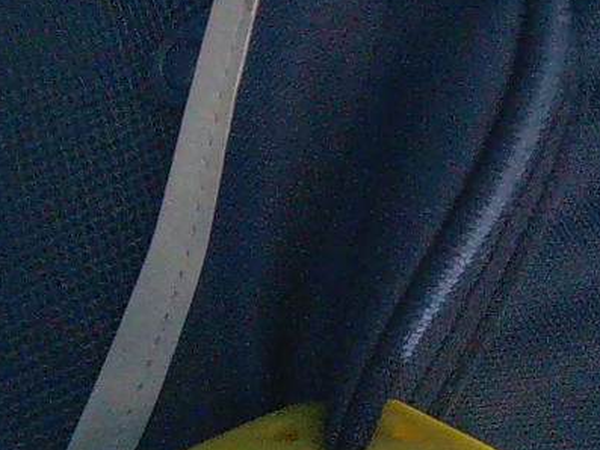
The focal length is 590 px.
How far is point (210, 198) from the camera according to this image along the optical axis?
9.7 cm

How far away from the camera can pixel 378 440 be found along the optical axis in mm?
78

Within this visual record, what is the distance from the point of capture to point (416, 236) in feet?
0.274

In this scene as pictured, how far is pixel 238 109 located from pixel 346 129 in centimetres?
1.9

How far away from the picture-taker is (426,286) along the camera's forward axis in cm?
8.0

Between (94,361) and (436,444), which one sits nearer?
(436,444)

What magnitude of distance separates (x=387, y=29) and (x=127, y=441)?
8.0cm

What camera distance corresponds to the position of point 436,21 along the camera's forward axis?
3.80 inches

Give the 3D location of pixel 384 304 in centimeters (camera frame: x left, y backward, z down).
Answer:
(-1.2, -8.2, 1.1)

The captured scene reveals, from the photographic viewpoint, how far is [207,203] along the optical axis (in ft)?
0.319

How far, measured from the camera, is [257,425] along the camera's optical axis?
8.1cm

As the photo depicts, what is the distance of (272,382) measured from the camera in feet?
0.316

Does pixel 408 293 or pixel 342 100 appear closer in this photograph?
pixel 408 293

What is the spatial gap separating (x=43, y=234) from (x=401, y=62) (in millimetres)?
65

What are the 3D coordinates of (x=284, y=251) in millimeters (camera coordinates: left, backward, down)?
(2, -98, 4)

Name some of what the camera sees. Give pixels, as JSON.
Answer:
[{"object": "navy fabric", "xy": [531, 162]}]
